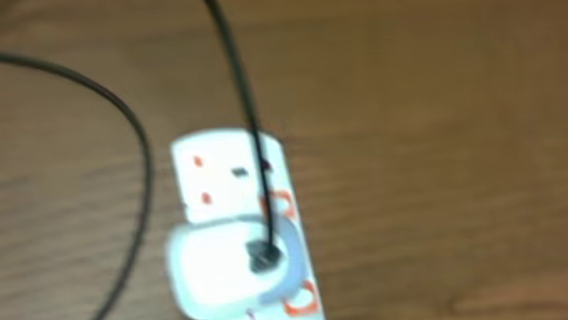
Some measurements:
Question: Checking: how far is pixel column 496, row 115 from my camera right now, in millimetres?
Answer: Somewhere near 385 mm.

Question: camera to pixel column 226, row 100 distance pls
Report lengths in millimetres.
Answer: 352 mm from the camera.

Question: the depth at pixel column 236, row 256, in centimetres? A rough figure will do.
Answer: I'd estimate 27 cm.

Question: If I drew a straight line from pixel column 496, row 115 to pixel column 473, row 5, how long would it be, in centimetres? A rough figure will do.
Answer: Looks like 8 cm.

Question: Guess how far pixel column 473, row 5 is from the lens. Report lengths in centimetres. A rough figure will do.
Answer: It's roughly 41 cm from the lens.

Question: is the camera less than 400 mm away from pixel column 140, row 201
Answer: yes

